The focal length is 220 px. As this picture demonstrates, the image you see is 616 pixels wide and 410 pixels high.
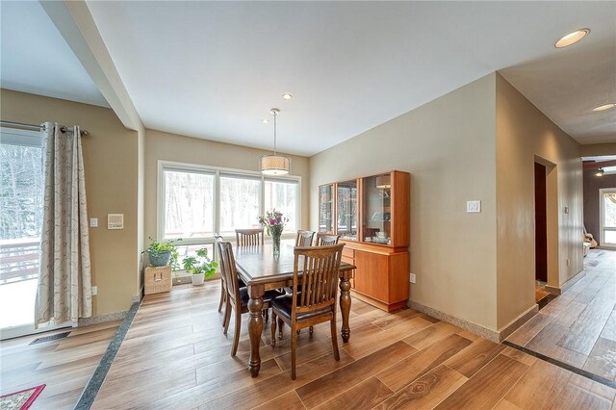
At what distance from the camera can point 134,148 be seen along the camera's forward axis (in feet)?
9.97

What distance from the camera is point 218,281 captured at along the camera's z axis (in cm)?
421

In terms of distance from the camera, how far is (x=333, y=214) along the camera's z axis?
4.16 m

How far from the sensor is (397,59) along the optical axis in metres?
2.07

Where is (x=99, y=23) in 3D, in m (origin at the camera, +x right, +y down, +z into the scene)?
(-1.55, -1.35, 1.67)

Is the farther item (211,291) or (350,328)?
(211,291)

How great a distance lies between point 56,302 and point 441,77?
491 centimetres

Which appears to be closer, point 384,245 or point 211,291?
point 384,245

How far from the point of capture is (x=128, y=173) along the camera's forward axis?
3014 millimetres

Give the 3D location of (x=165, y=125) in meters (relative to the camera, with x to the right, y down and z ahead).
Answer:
(-2.34, -1.30, 3.68)

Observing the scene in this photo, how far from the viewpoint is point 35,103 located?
257 cm

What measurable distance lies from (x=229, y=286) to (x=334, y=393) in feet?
4.10

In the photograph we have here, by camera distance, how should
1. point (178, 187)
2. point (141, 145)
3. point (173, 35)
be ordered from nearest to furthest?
point (173, 35) → point (141, 145) → point (178, 187)

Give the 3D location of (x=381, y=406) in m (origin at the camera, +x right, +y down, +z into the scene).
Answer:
(0.49, 1.35, 1.51)

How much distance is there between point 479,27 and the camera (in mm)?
1718

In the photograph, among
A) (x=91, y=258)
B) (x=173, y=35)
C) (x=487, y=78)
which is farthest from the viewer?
(x=91, y=258)

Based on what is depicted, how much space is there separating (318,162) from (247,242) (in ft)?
8.39

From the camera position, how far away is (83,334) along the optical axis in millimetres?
2529

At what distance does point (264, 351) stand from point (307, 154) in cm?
420

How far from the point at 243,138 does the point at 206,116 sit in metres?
0.95

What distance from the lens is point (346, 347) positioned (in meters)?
2.15

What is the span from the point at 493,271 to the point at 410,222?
1039 mm

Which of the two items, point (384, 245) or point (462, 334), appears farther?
point (384, 245)
